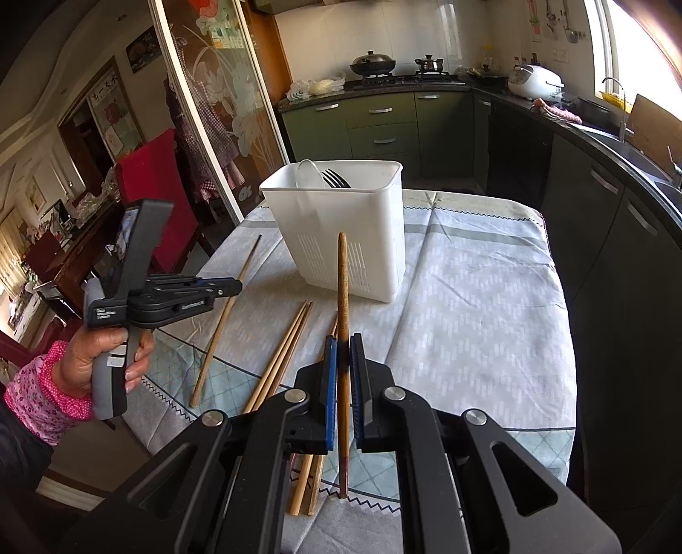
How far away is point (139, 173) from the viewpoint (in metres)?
0.741

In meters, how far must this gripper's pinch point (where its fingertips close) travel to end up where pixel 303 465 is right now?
0.160

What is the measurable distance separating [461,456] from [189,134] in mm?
1351

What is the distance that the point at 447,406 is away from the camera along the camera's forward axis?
0.218 m

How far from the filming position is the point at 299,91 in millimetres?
1502

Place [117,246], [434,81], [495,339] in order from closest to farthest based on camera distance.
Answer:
1. [117,246]
2. [495,339]
3. [434,81]

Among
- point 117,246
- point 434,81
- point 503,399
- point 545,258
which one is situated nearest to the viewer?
point 117,246

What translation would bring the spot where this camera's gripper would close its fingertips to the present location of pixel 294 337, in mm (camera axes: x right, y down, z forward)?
(-55, 31, 183)

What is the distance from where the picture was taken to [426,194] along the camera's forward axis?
467 millimetres

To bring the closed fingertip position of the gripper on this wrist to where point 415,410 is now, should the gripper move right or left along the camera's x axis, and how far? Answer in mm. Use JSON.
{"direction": "right", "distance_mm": 22}

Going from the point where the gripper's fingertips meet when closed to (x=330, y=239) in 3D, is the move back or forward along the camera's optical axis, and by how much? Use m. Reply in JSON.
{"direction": "forward", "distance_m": 0.141}

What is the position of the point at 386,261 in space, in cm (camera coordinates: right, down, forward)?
(4.9, -2.0, 26.4)

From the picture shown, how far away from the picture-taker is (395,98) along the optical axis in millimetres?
1322

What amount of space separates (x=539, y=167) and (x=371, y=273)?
1035 mm

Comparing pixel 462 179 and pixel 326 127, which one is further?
pixel 462 179

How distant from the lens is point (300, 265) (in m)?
0.339

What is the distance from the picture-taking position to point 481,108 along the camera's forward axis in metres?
1.144

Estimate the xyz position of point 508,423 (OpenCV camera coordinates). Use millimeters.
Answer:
(164, 137, 186)

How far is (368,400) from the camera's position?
79 millimetres

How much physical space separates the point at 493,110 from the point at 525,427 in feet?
4.909

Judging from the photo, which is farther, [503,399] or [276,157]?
[276,157]

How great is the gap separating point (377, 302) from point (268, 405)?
25.9 centimetres

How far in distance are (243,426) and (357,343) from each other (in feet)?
0.194

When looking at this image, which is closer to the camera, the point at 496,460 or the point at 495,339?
the point at 496,460

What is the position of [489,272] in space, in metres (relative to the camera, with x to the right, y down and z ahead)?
(0.203, -0.011, 0.312)

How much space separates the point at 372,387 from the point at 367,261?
0.196 metres

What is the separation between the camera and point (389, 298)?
31.0cm
